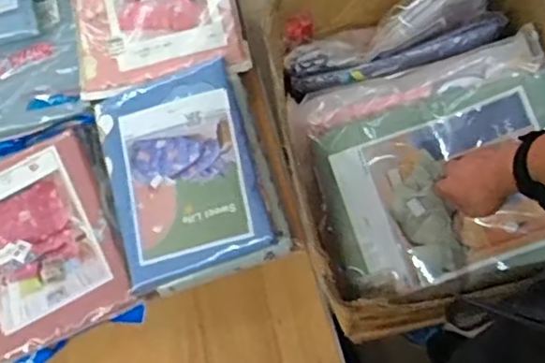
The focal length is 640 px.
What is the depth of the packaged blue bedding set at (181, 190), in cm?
112.4
